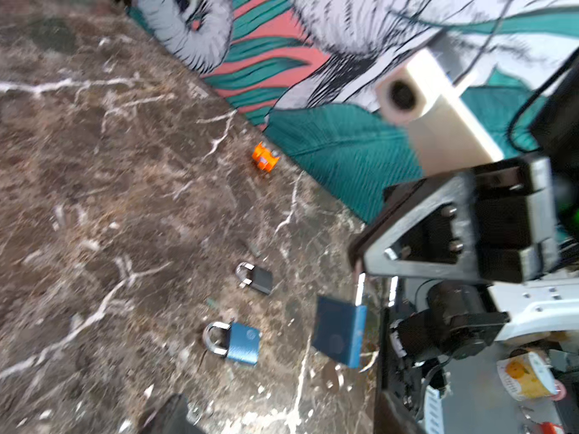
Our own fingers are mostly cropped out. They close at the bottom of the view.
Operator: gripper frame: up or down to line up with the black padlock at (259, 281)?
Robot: down
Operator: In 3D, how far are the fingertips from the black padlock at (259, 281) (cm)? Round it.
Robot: 27 cm
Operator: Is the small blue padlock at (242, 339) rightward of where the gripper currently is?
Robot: nope
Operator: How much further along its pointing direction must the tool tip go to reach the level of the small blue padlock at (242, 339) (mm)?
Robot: 170 mm
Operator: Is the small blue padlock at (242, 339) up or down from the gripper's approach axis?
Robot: down
